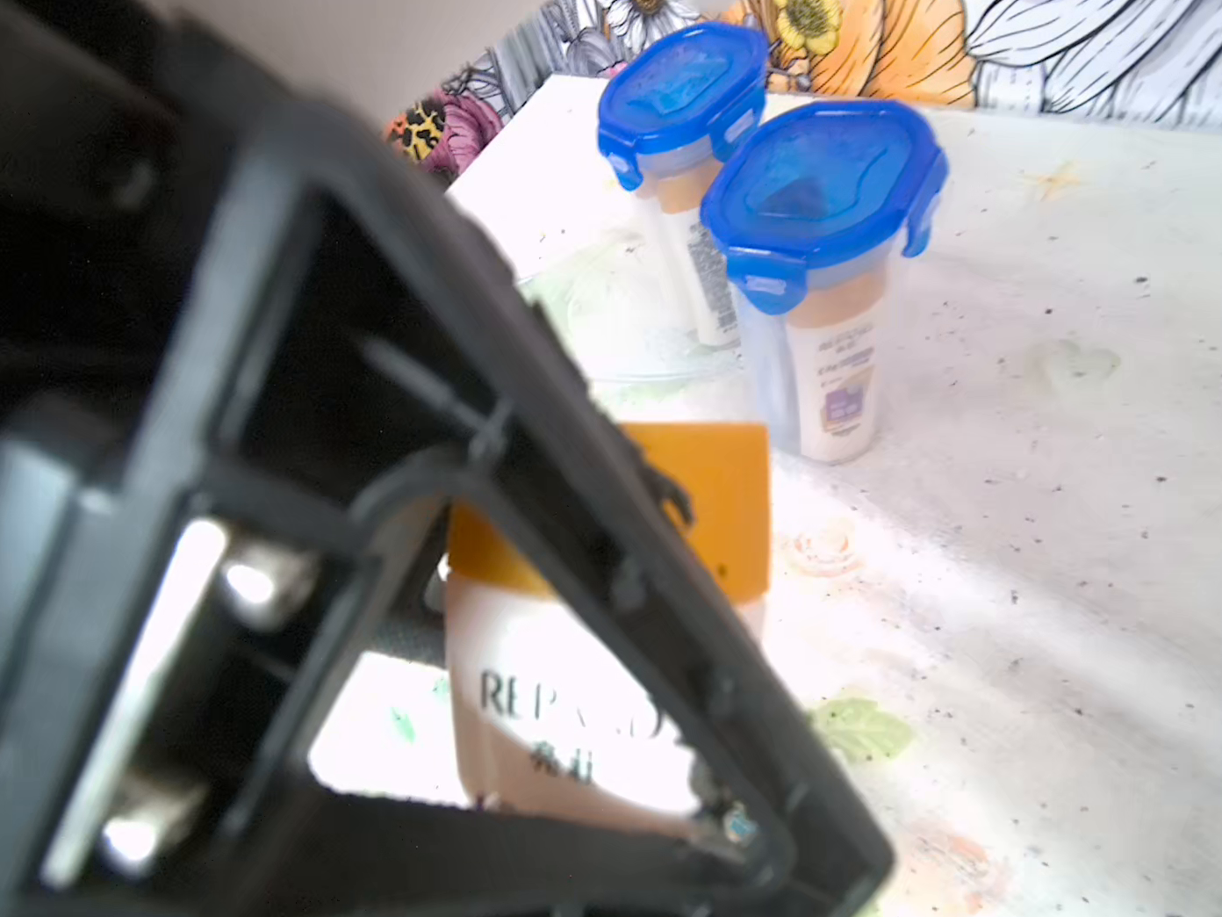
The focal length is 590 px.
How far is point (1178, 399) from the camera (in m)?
0.286
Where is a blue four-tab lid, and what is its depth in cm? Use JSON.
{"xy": [833, 178], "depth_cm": 23.0}
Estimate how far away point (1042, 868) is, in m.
0.233
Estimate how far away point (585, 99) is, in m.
0.596
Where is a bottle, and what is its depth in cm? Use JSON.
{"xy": [570, 746], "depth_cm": 7.3}
